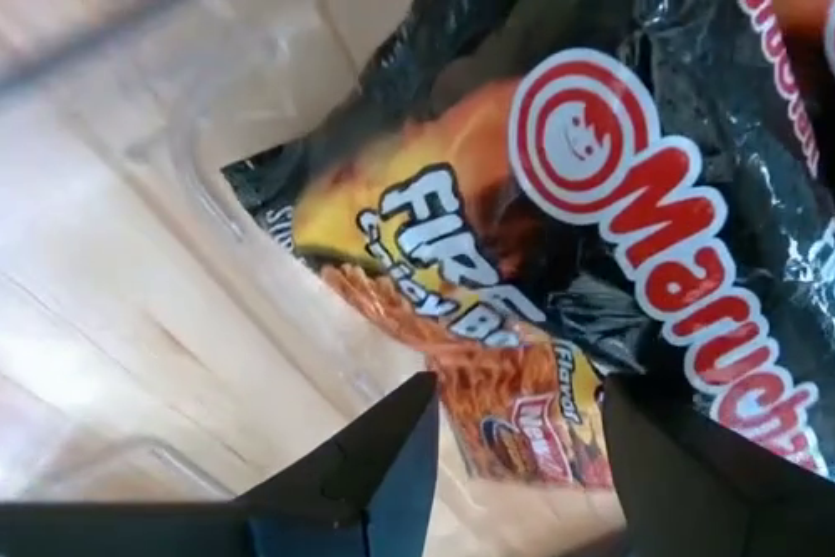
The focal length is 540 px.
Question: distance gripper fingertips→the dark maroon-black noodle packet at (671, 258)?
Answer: Roughly 41 mm

